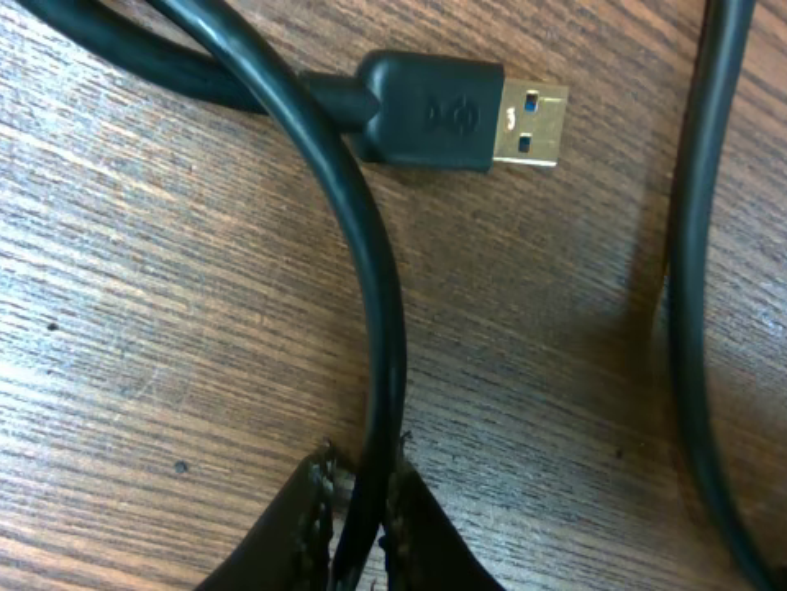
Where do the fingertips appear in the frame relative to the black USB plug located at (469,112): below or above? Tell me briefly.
In the frame, the fingertips are below the black USB plug located at (469,112).
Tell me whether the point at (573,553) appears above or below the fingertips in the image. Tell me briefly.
The point at (573,553) appears below the fingertips in the image.
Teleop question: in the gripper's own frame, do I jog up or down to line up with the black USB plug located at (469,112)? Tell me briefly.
It's up.
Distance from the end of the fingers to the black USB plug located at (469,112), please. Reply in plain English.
Straight-line range from the fingertips to the black USB plug located at (469,112): 6.5 cm.
